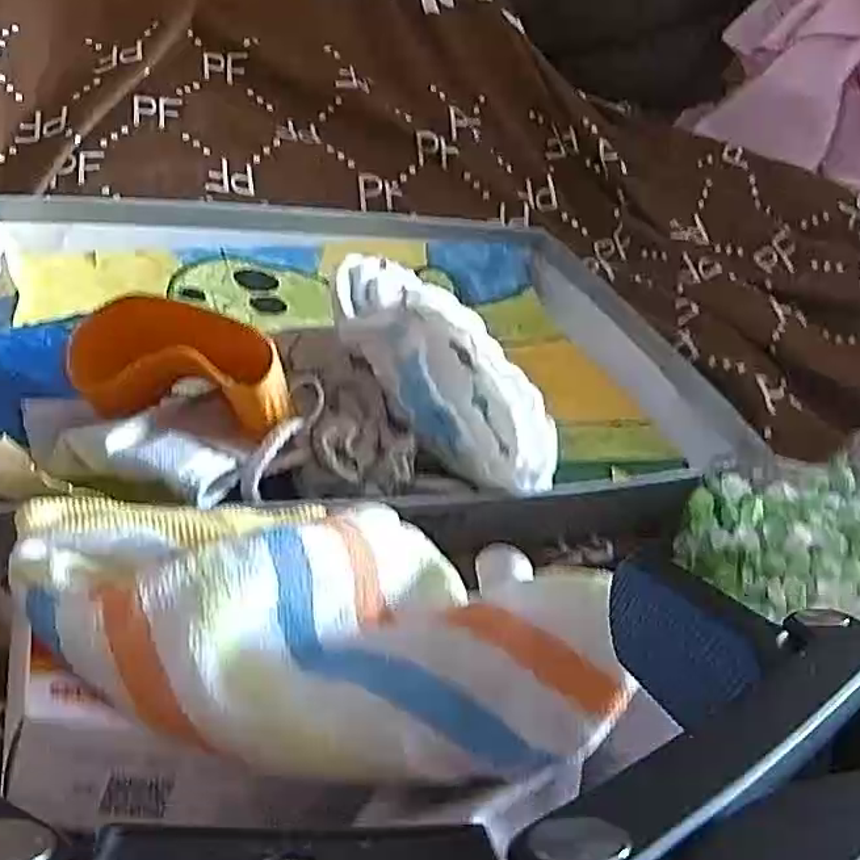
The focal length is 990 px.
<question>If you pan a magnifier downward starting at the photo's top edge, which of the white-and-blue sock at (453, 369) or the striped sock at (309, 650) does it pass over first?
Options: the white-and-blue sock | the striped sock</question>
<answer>the white-and-blue sock</answer>
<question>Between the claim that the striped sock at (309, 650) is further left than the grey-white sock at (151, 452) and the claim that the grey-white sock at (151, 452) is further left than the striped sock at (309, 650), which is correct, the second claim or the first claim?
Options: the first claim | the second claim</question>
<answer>the second claim</answer>
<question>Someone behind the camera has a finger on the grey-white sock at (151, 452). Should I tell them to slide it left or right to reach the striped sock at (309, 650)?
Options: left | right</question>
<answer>right</answer>
